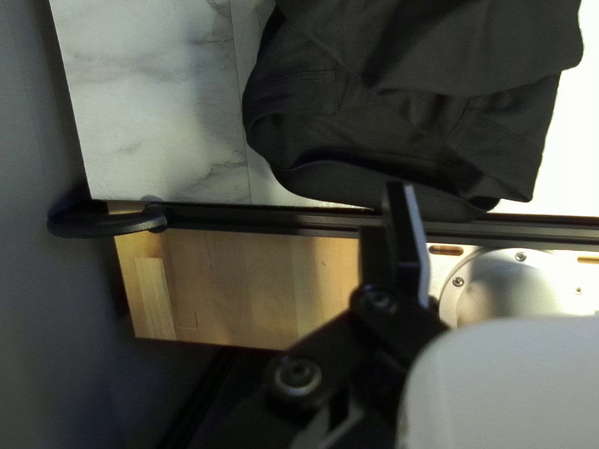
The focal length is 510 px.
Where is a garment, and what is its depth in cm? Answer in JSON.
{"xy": [418, 48], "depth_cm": 33.7}
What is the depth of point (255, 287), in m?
0.499
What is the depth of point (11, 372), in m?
0.442
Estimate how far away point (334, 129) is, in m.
0.396
